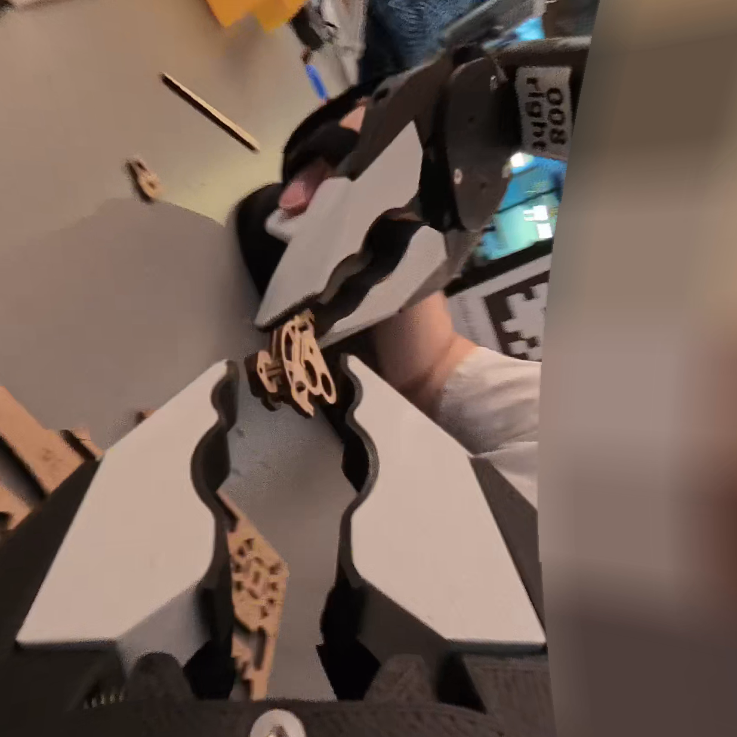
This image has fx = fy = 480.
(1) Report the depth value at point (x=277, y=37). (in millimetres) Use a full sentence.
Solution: From the viewpoint of this photo, point (x=277, y=37) is 516 mm away.
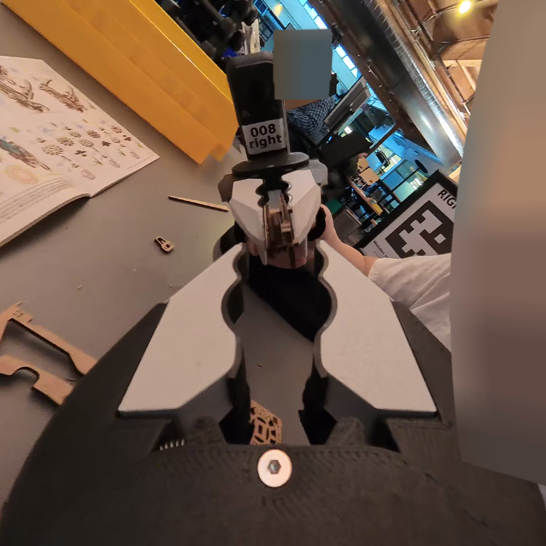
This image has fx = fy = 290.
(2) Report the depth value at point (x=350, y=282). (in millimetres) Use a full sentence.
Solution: From the viewpoint of this photo, point (x=350, y=282) is 102 mm away.
